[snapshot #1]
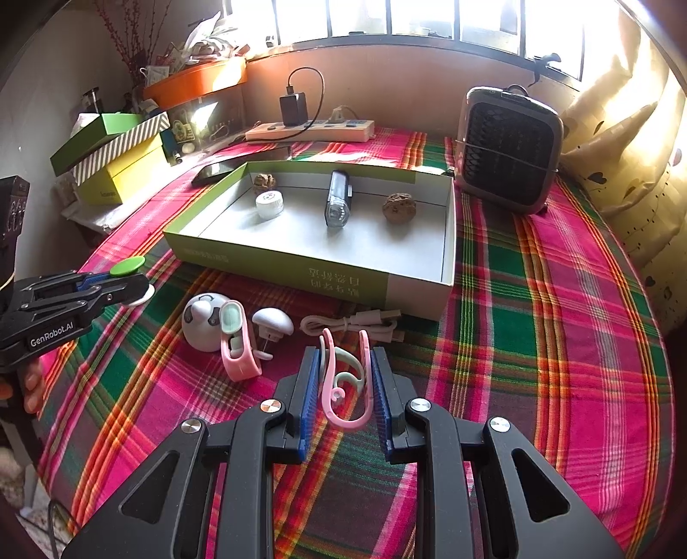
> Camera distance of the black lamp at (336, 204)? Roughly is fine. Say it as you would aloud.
Twenty-two centimetres
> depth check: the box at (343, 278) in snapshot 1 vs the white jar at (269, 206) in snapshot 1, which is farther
The white jar
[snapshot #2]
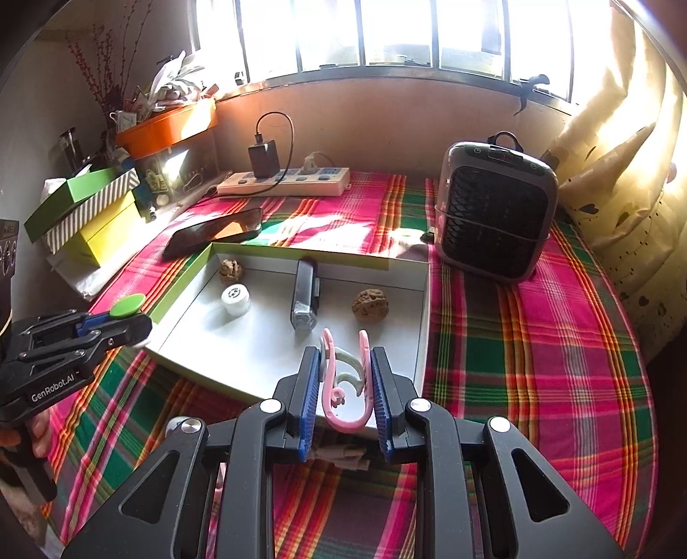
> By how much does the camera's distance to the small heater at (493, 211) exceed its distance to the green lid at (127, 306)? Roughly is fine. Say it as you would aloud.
Six centimetres
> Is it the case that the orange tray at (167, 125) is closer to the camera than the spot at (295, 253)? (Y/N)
N
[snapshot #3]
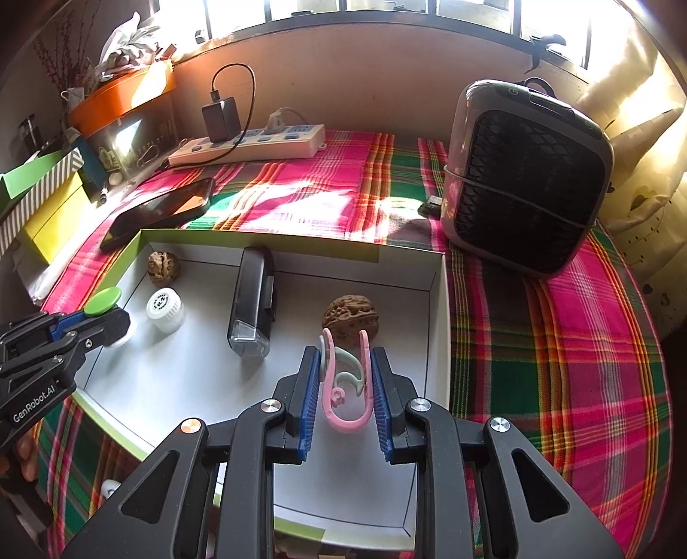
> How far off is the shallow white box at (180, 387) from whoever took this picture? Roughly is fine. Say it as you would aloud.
Thirteen centimetres
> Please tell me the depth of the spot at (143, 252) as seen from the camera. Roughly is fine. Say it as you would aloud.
Eighteen centimetres
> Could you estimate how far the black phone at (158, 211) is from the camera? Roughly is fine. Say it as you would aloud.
Twenty-four centimetres
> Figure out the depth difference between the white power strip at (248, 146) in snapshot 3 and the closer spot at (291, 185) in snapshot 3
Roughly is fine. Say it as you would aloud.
Four centimetres
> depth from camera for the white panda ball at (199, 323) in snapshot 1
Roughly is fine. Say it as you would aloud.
Fifteen centimetres
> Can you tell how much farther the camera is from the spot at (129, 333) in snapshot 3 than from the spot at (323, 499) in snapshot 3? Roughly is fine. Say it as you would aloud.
Four centimetres
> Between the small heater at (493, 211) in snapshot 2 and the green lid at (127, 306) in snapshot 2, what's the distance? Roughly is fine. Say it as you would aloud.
Thirty-one centimetres
